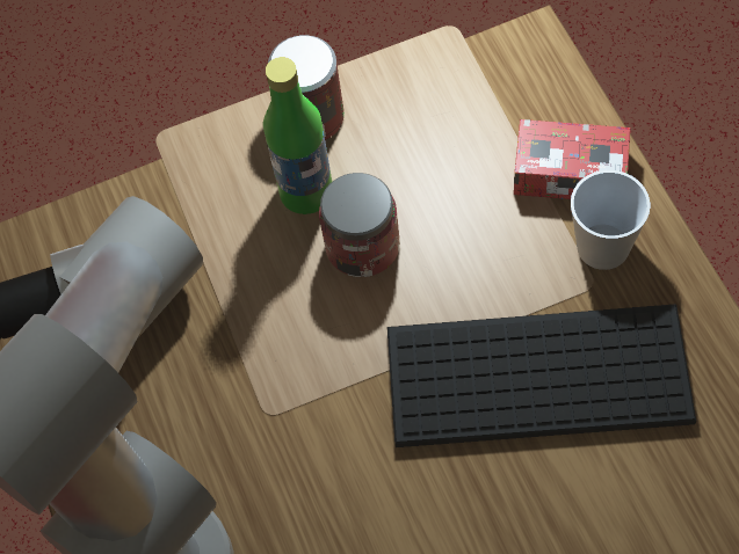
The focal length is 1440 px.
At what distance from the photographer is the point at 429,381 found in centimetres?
146.1

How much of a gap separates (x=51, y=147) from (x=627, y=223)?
1.493 meters

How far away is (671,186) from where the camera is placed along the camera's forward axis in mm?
2589

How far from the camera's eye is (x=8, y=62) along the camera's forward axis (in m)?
2.814

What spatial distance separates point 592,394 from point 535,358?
6.8cm

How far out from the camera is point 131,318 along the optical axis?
129.5 cm

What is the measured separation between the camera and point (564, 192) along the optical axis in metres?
1.554

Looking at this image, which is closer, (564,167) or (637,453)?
(637,453)

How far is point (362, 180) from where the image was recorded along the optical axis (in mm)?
1484

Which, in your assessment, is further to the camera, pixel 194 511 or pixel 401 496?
pixel 401 496

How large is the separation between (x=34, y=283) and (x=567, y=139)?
57.9 centimetres

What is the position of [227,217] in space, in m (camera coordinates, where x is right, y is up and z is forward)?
(-0.156, 0.066, 1.584)

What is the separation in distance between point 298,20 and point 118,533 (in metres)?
1.765

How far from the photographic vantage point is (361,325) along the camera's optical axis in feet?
4.967

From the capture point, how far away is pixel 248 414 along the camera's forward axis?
4.848ft

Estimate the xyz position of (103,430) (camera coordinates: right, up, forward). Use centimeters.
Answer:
(-20.2, -11.7, 109.6)

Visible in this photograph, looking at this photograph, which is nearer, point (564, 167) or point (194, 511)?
point (194, 511)
